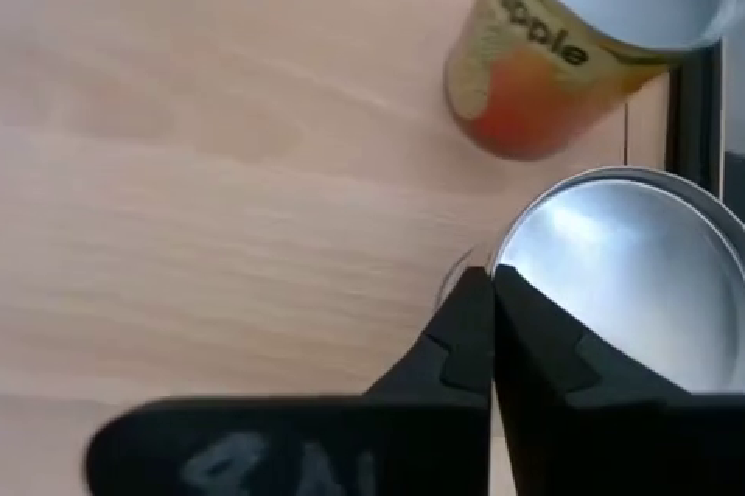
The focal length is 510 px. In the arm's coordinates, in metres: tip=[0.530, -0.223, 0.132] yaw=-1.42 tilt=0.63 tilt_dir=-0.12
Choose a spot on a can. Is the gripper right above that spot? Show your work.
Can: pixel (601, 5)
Spot straight below the gripper: (422, 319)
Offset right in the image ≈ 0.030 m
Offset up in the image ≈ 0.074 m
Image right, in the arm's axes = (cos(yaw), sin(yaw)) = (cos(-1.42), sin(-1.42)) = (0.150, -0.989)
Image up, in the arm's axes = (-sin(yaw), cos(yaw)) = (0.989, 0.150)
Move = offset right × image right + offset up × image up = 0.030 × (0.150, -0.989) + 0.074 × (0.989, 0.150) = (0.078, -0.019) m
New position = tip + move = (0.530, -0.223) + (0.078, -0.019) = (0.608, -0.242) m
Length of the move = √(0.078² + (-0.019)²) = 0.080 m
Lined up (within 0.02 m)? 0.080 ≥ 0.02, so no
